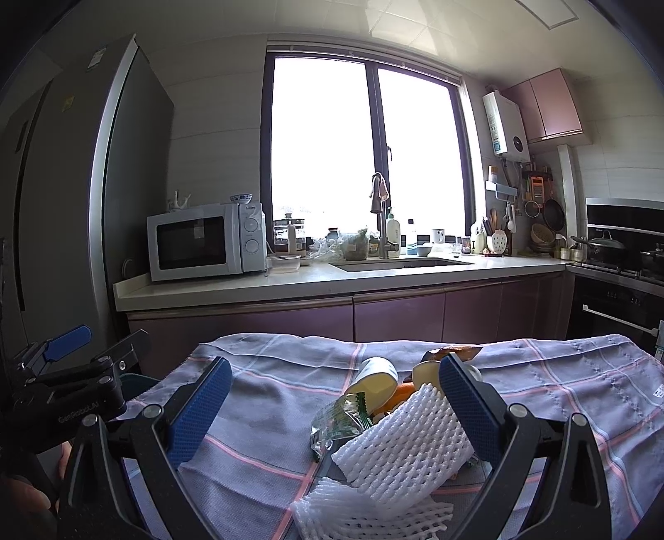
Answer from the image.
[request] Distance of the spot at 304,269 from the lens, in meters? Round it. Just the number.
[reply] 0.95
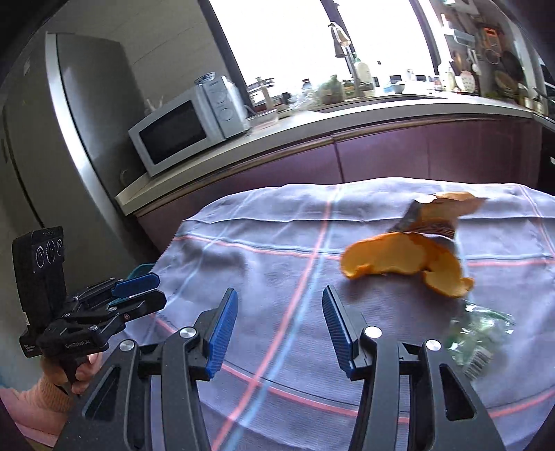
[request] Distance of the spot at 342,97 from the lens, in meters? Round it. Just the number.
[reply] 0.84
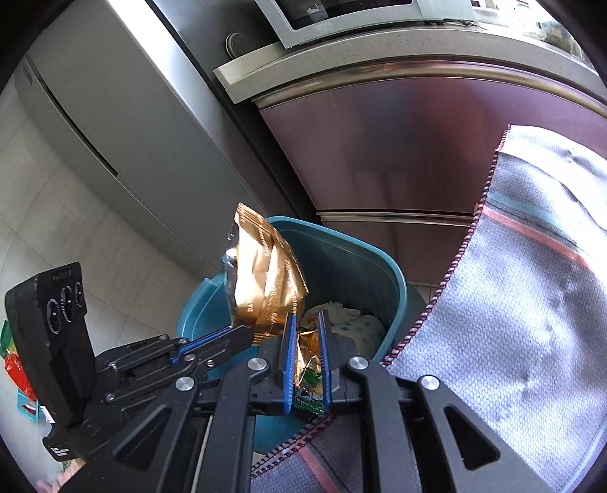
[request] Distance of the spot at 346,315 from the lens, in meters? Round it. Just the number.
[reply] 0.30
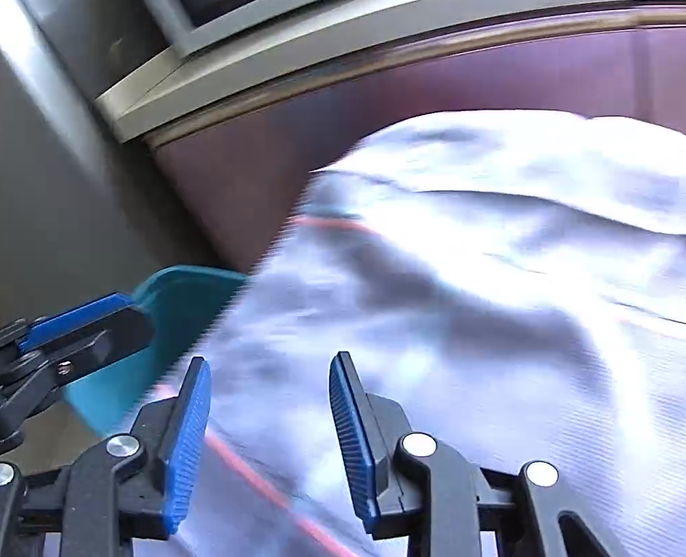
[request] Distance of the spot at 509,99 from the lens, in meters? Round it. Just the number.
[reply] 0.46
